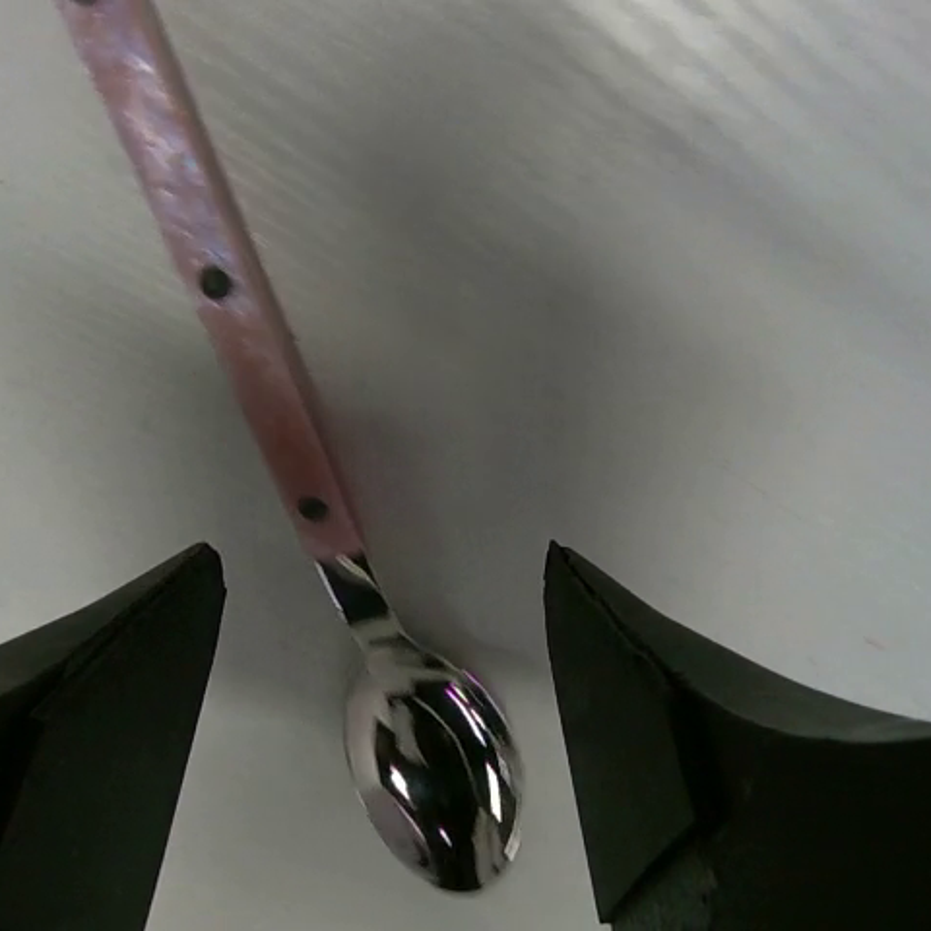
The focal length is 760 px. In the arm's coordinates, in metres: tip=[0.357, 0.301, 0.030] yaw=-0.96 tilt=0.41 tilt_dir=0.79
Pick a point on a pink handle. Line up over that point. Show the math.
Pink handle: pixel (123, 43)
Going straight down, the gripper lands at: (388, 529)
Offset right in the image: about -0.039 m
Offset up in the image: about 0.089 m
Image right, in the arm's axes = (cos(yaw), sin(yaw)) = (cos(-0.96), sin(-0.96)) = (0.574, -0.819)
Image up, in the arm's axes = (-sin(yaw), cos(yaw)) = (0.819, 0.574)
Move = offset right * image right + offset up * image up = -0.039 * (0.574, -0.819) + 0.089 * (0.819, 0.574) = (0.051, 0.083) m
New position = tip + move = (0.357, 0.301) + (0.051, 0.083) = (0.408, 0.384) m
Length of the move = sqrt(0.051^2 + 0.083^2) = 0.097 m
Lined up before moving (within 0.02 m)? 0.097 >= 0.02, so no
